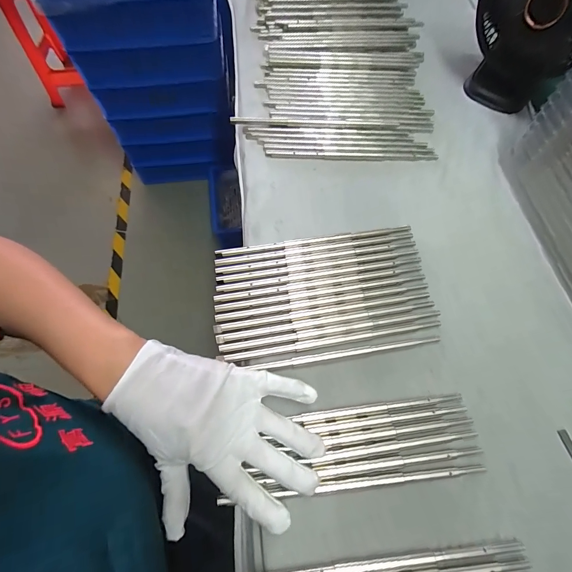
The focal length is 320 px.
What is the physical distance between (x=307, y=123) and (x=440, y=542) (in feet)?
1.447

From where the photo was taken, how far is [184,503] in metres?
0.247

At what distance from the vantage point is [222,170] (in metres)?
1.257

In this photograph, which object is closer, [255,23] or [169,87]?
[255,23]

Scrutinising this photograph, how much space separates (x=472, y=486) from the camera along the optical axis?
25.8 cm

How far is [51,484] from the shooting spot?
0.593ft

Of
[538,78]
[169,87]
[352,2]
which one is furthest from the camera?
[169,87]

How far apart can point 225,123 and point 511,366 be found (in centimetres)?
111.2

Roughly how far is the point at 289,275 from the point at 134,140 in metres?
1.074

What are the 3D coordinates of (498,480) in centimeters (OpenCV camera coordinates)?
(17.0, 15.6, 25.8)

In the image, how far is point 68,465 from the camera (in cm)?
19.3

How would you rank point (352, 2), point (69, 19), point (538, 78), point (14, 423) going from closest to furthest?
point (14, 423) → point (538, 78) → point (352, 2) → point (69, 19)

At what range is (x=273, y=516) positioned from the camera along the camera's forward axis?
233 millimetres

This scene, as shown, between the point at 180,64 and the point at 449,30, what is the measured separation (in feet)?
2.459

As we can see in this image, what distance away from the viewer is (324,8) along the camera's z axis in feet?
1.608

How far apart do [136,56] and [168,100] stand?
0.142 meters

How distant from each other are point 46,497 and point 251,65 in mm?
538

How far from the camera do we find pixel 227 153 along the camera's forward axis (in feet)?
3.956

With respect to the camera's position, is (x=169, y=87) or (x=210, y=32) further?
(x=169, y=87)

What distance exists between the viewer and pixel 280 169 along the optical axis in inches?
15.48

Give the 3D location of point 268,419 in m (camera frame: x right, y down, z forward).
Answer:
(-0.014, 0.107, 0.256)

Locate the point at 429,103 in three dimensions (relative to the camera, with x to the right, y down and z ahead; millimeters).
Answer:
(195, -248, 438)

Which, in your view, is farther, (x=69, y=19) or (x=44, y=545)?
(x=69, y=19)
